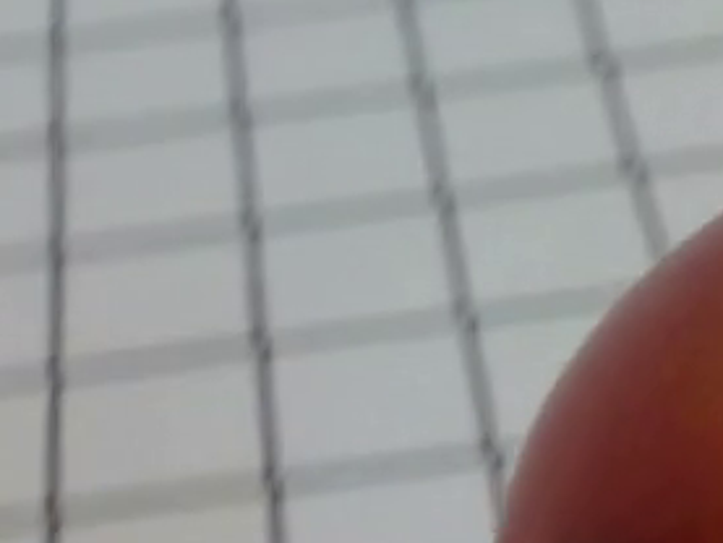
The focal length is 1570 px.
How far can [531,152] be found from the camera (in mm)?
402

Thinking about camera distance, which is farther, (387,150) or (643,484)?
(387,150)

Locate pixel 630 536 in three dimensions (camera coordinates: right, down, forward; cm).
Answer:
(1.8, 1.8, 10.5)

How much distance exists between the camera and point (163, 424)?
363mm

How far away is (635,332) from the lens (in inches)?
4.53

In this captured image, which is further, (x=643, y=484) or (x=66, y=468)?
(x=66, y=468)

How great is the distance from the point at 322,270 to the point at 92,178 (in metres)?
0.072

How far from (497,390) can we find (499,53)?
0.368ft

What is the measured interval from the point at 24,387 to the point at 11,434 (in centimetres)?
1.3

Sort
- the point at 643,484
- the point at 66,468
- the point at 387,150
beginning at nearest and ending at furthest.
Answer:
1. the point at 643,484
2. the point at 66,468
3. the point at 387,150

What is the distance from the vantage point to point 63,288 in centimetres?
39.5

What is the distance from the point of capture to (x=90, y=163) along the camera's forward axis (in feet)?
1.387

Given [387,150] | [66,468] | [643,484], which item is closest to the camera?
[643,484]

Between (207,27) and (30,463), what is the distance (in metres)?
0.148

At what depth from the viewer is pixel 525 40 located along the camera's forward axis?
42.9 cm

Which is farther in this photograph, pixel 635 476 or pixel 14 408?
pixel 14 408

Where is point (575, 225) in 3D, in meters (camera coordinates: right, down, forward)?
(0.053, -0.011, 0.385)

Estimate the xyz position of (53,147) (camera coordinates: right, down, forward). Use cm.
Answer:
(-8.2, -3.3, 42.9)

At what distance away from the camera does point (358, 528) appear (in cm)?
33.6

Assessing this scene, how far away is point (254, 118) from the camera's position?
425mm

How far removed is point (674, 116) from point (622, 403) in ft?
0.992

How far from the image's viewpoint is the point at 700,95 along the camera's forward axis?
0.406 m
